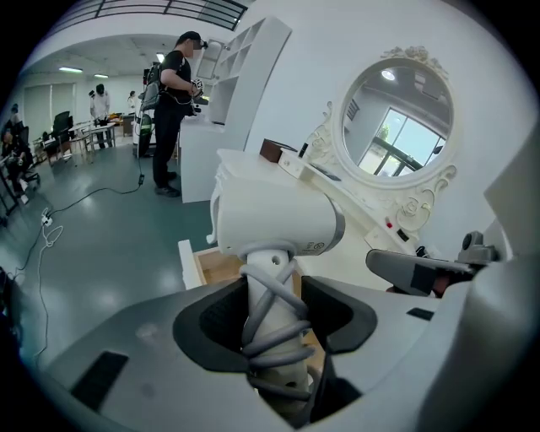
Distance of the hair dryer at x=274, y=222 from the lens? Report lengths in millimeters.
93 mm
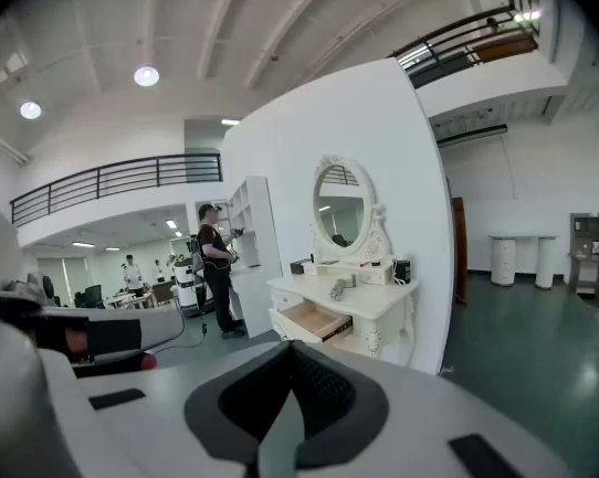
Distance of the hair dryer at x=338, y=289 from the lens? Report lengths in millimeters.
721 mm
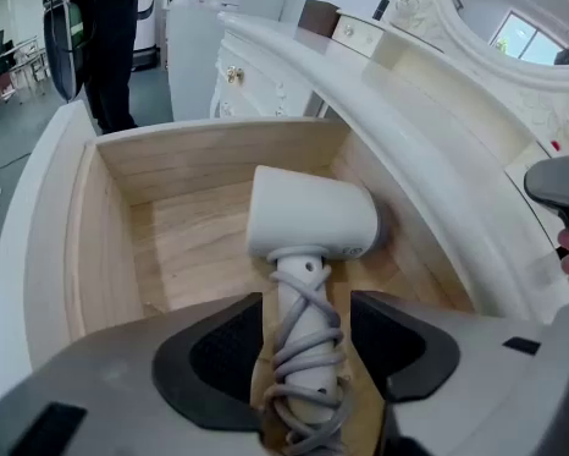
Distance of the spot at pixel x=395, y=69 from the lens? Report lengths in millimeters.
328 mm
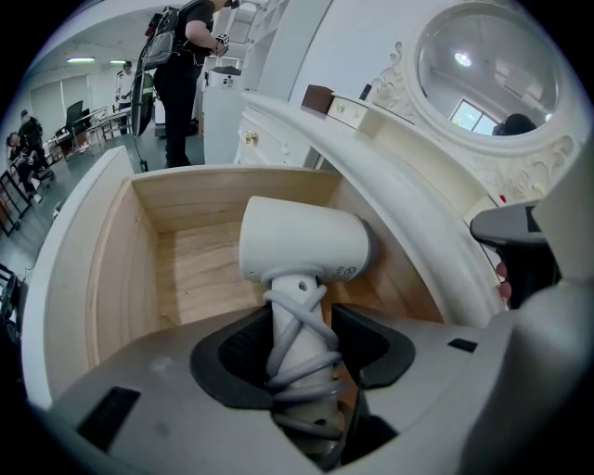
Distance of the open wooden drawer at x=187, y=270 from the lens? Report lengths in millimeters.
117 mm
